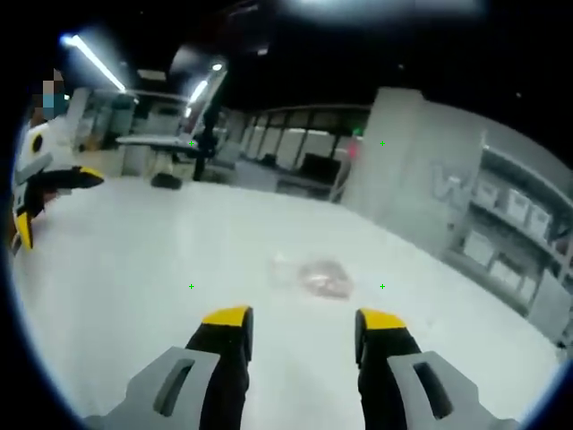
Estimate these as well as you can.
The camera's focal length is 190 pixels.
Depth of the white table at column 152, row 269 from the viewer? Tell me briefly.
Depth: 17 cm.
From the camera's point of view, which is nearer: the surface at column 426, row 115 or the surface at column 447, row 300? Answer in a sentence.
It looks like the surface at column 447, row 300 is nearer.
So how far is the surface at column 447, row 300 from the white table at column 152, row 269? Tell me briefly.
Roughly 57 cm.
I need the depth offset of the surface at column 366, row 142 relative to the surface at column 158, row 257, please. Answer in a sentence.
The gap is 251 cm.
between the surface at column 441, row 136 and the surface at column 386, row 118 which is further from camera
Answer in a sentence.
The surface at column 386, row 118 is farther.
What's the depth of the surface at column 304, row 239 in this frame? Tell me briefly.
42 cm from the camera.
